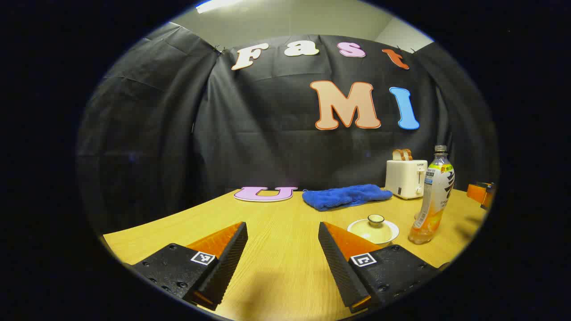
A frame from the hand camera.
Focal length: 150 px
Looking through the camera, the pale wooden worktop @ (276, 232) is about 12.3 in away.
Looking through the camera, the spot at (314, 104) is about 28.1 in away.
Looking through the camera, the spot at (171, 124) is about 24.2 in away.
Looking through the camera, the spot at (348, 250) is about 3.3 in away.
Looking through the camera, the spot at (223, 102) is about 32.3 in away.
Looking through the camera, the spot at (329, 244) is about 4.0 in away.
